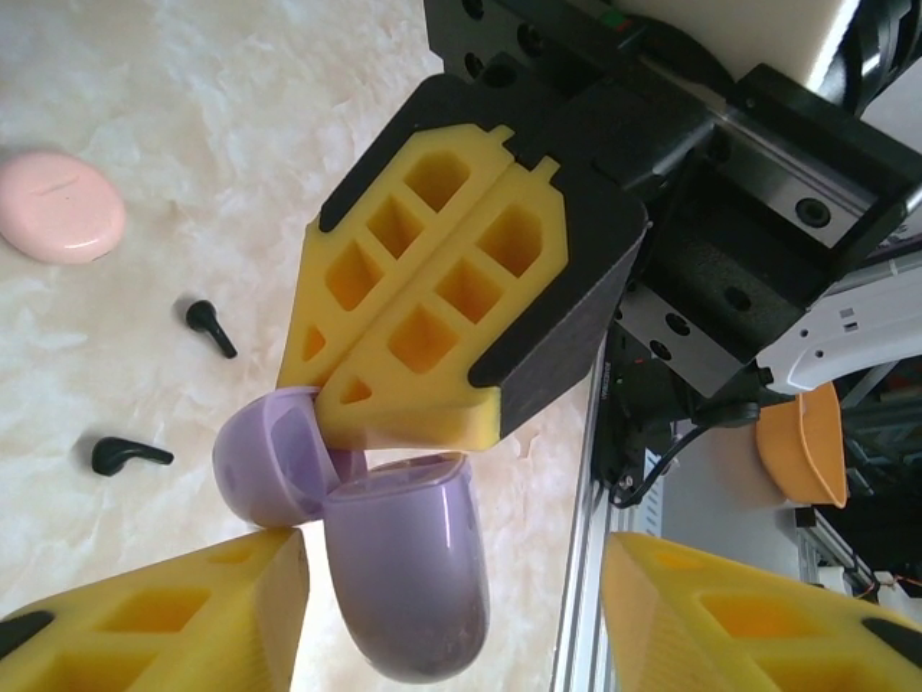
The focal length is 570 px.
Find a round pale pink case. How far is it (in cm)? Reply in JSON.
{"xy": [62, 212], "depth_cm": 23.6}
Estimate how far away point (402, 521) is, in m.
0.074
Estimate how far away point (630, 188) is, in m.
0.090
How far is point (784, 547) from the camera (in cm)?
76.4
